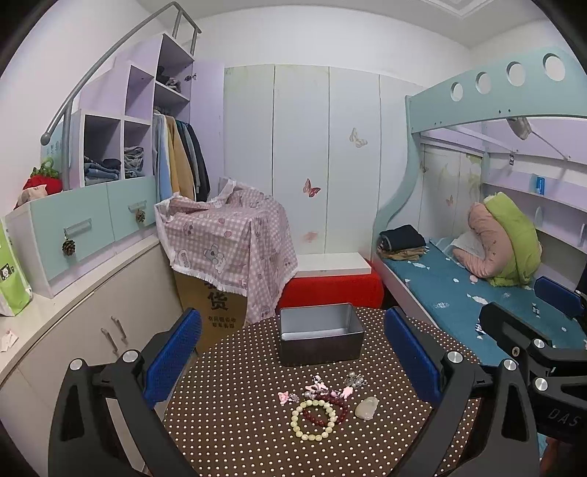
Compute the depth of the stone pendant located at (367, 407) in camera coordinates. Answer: ~0.260 m
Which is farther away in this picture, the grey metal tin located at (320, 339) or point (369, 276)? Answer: Point (369, 276)
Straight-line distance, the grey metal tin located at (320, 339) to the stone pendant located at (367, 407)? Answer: ~0.138 m
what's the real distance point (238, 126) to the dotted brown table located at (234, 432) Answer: ~1.677 m
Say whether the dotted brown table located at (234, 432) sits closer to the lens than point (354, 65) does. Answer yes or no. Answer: Yes
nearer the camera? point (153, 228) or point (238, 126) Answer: Point (153, 228)
